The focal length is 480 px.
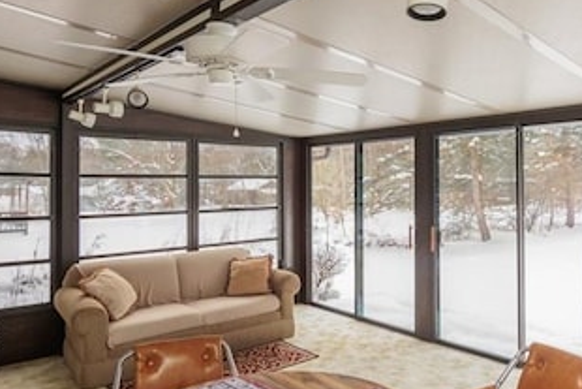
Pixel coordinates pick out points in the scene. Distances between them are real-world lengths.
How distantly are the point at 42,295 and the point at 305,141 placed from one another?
3.49 m

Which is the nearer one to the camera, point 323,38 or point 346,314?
point 323,38

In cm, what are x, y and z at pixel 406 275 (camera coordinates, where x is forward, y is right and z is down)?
(543, 137, 93)

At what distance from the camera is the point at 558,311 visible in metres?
3.98

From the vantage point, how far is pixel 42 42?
3.60 meters

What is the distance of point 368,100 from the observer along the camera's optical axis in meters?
4.22

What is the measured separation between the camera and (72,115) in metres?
4.77

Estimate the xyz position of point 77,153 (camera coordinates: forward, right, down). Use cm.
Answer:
(534, -205, -41)

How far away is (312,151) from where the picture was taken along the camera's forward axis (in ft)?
22.2

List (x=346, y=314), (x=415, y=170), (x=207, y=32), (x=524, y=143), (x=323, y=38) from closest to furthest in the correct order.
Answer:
(x=207, y=32)
(x=323, y=38)
(x=524, y=143)
(x=415, y=170)
(x=346, y=314)

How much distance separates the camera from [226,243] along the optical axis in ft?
20.7

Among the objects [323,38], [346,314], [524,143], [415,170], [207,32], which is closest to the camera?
[207,32]

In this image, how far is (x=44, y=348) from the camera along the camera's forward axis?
5147 mm

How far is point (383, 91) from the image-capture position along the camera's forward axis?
3.79 meters

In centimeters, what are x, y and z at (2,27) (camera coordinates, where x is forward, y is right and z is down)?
(339, -172, -104)

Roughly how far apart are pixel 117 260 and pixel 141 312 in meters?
0.69

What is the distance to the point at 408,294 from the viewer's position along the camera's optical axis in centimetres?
541

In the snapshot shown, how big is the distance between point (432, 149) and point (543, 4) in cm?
307

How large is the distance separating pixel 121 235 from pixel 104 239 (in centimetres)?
17

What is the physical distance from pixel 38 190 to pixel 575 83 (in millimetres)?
4898

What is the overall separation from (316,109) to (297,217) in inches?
90.1

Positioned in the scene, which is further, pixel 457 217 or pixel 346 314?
pixel 346 314

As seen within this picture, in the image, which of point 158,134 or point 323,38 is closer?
point 323,38
